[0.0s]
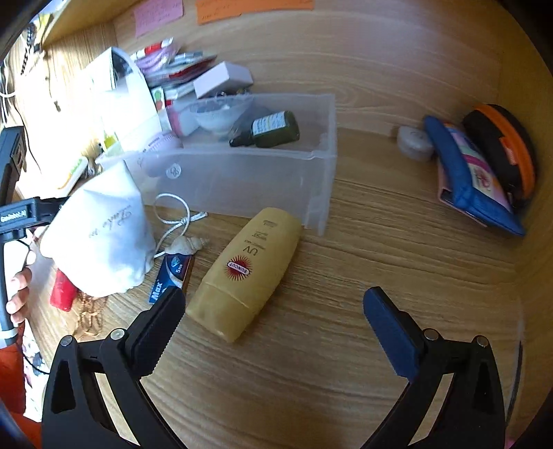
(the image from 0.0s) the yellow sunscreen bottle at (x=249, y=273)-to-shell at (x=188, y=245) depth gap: 4 cm.
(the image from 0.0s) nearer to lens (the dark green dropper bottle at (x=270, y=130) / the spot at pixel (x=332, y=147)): The spot at pixel (x=332, y=147).
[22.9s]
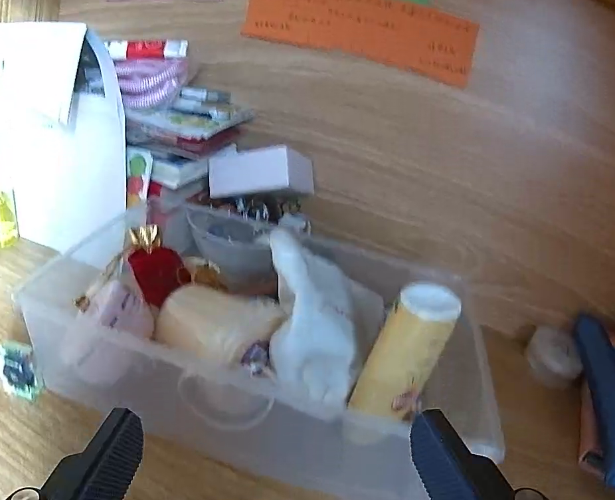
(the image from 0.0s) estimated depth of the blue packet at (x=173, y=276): 16 cm.
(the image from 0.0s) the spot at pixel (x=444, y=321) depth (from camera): 12 cm.
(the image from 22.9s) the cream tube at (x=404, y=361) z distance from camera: 19 cm.
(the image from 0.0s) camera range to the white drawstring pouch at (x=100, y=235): 12 cm.
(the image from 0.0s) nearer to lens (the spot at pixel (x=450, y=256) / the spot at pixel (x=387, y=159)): The spot at pixel (x=450, y=256).
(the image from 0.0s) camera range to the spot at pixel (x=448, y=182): 18 cm.
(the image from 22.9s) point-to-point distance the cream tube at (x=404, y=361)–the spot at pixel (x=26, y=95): 34 cm.
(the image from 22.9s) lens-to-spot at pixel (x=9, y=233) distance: 34 cm.
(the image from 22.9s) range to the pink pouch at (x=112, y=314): 20 cm.
